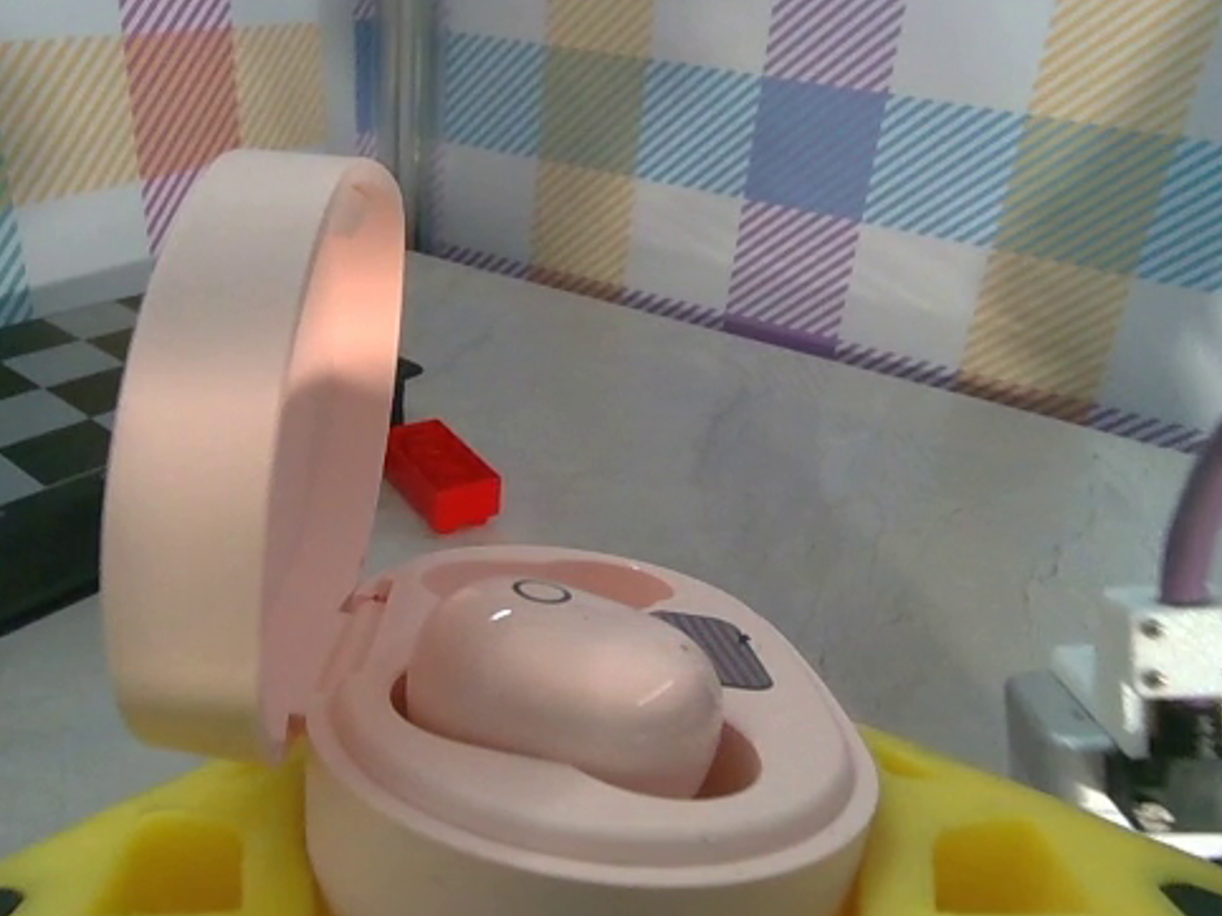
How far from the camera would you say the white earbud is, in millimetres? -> 60 millimeters
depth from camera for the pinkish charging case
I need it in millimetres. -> 51 millimeters
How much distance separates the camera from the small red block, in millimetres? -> 441 millimeters
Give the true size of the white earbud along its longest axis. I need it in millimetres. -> 20 millimeters
